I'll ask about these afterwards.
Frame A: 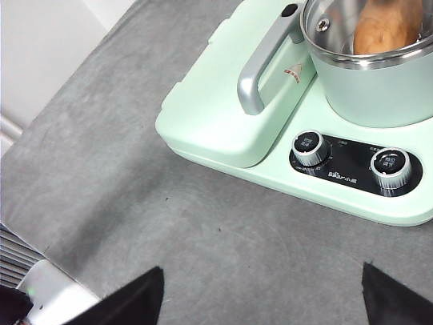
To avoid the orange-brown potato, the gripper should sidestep left.
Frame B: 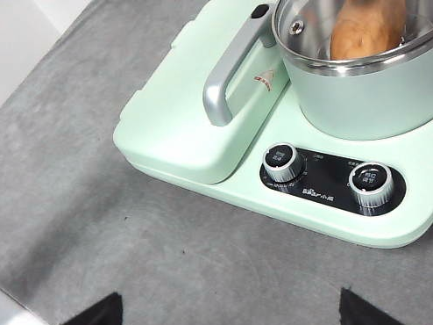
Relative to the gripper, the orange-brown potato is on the right.
